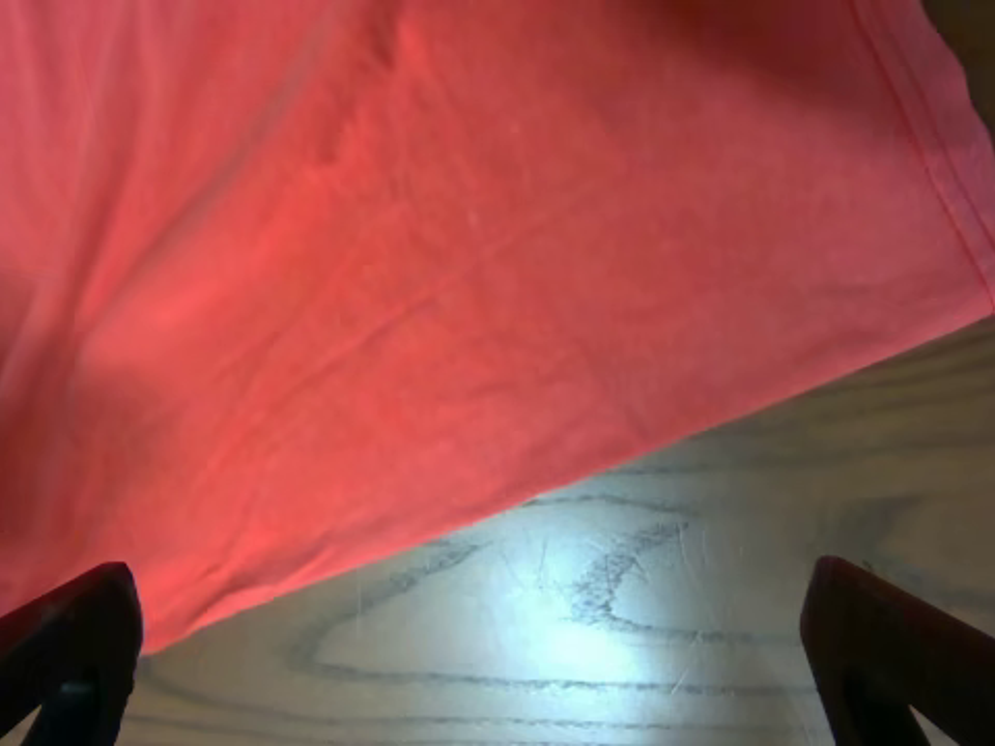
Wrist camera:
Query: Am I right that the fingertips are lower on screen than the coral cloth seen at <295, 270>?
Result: yes
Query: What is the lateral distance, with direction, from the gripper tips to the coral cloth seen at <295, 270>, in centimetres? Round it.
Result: left 7 centimetres
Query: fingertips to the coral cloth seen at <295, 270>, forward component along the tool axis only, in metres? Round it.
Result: around 0.20 metres
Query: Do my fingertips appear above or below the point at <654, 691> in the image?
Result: above
